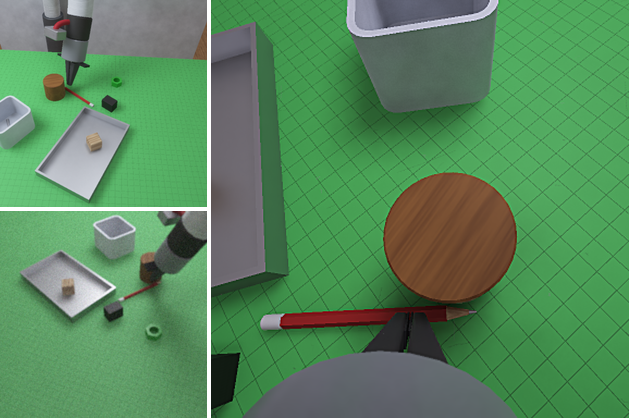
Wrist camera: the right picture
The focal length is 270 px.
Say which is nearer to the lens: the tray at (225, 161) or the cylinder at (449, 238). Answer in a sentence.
Between the tray at (225, 161) and the cylinder at (449, 238), the one more in the foreground is the cylinder.

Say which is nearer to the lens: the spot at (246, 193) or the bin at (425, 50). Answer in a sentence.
Between the spot at (246, 193) and the bin at (425, 50), the one more in the foreground is the bin at (425, 50).

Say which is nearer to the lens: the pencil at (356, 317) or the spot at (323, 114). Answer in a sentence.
Between the pencil at (356, 317) and the spot at (323, 114), the one more in the foreground is the pencil at (356, 317).

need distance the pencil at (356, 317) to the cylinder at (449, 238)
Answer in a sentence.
The cylinder at (449, 238) lies at a distance from the pencil at (356, 317) of about 8.6cm.

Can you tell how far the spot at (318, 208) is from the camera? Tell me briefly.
The spot at (318, 208) appears at a camera distance of 20.5cm.

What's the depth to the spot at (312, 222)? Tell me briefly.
The camera is separated from the spot at (312, 222) by 20.2cm.

